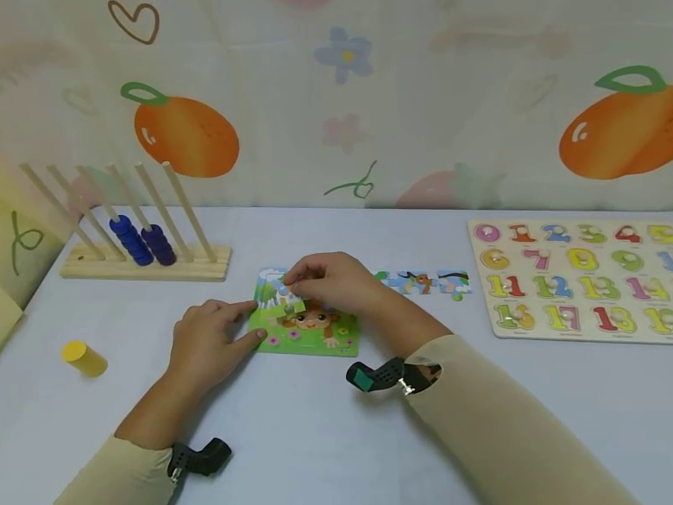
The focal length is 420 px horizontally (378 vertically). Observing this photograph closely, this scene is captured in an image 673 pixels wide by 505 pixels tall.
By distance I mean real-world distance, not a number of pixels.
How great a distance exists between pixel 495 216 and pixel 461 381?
15.18 inches

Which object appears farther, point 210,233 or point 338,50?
point 210,233

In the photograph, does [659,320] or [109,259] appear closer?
[659,320]

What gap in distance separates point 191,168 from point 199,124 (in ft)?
0.319

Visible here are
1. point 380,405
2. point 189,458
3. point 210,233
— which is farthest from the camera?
point 210,233

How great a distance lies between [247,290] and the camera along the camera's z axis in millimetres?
595

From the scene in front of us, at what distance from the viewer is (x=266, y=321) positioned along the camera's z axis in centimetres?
57.0

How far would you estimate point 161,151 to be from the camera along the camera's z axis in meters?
0.618

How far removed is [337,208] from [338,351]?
0.948 ft

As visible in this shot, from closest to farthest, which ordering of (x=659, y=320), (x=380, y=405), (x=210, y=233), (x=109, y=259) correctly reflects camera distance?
(x=380, y=405), (x=659, y=320), (x=109, y=259), (x=210, y=233)

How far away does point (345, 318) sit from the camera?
22.24 inches

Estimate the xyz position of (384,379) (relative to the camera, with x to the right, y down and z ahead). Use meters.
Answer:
(0.048, 0.144, 0.434)

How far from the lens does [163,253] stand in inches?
23.94

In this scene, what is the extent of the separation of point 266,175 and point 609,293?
0.515m

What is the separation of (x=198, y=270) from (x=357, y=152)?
0.992ft

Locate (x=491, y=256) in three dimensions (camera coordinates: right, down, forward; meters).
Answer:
(0.225, 0.007, 0.636)

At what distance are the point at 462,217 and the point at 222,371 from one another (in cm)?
45.1

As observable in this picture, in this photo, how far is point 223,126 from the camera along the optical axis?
57.9 centimetres

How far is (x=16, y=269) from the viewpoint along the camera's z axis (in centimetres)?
58.7

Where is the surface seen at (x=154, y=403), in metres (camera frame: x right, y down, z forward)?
(-0.197, 0.181, 0.434)

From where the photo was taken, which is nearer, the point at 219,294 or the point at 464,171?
the point at 219,294

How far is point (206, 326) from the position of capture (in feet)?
1.638

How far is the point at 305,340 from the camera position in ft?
1.784
